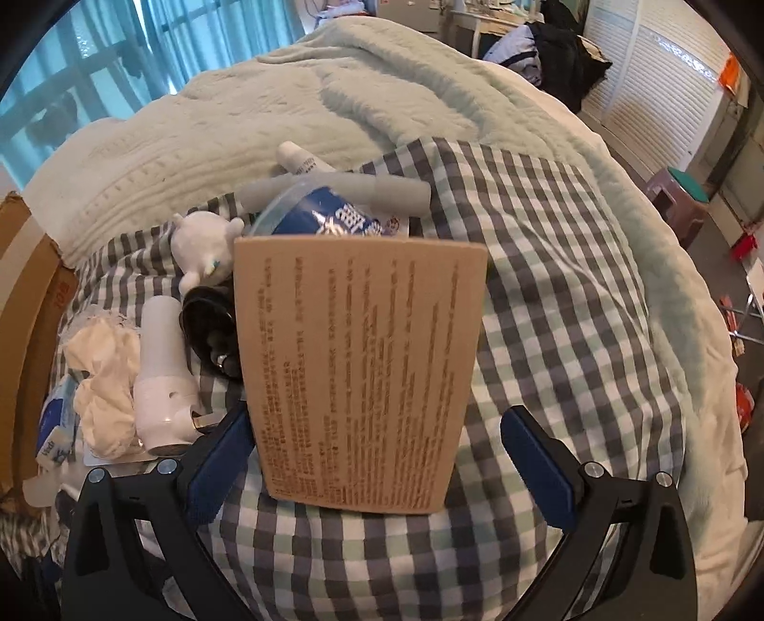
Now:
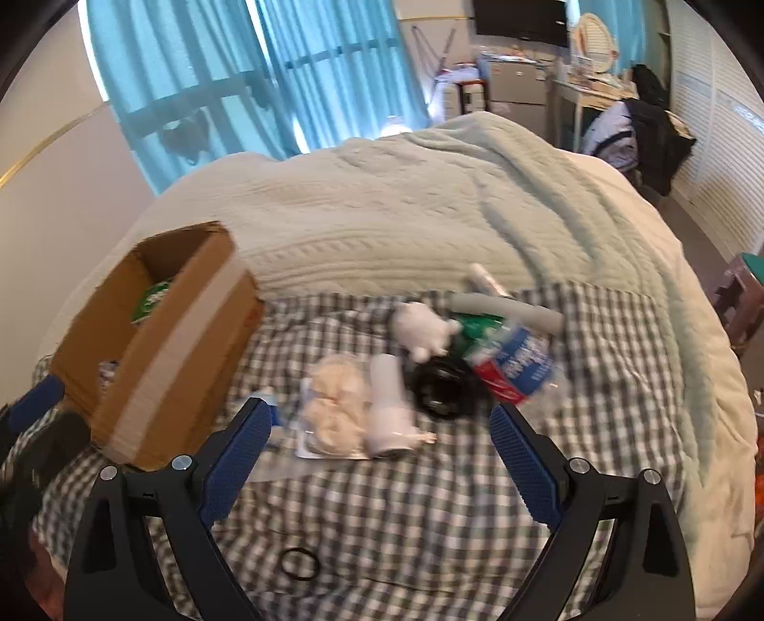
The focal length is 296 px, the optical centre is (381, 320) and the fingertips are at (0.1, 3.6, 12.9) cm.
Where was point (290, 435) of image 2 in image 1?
[77, 435]
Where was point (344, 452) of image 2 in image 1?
[120, 453]
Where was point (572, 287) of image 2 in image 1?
[442, 144]
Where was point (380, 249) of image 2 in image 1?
[174, 163]
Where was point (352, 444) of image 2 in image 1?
[118, 442]
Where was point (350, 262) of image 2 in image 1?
[143, 190]
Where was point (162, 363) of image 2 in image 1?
out of view
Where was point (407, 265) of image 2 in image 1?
[201, 171]
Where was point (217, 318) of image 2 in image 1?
[14, 302]
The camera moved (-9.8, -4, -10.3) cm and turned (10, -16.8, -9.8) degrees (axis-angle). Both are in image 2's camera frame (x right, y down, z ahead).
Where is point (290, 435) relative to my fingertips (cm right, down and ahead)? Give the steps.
Match in image 1: (77, 435)
Lens distortion: too large to triangulate
Estimated depth ~ 25.7 cm
Right of the camera ~ -8.8 cm
Down from the camera ~ 11.0 cm
From the fingertips = (right, down, depth) - fingertips = (-8.8, 11.0, 25.7) - (0.1, 3.6, 12.9) = (-8.9, 7.4, 12.8) cm
If I closed now, would that point be between the fingertips? no
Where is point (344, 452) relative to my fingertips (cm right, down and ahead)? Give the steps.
Match in image 1: (120, 453)
Lens distortion: too large to triangulate
Estimated depth ~ 23.3 cm
Right of the camera ~ -3.2 cm
Down from the camera ~ 11.3 cm
From the fingertips = (right, down, depth) - fingertips = (-3.2, 11.3, 23.3) - (0.1, 3.6, 12.9) = (-3.3, 7.7, 10.4) cm
If I closed now, would that point be between the fingertips? no
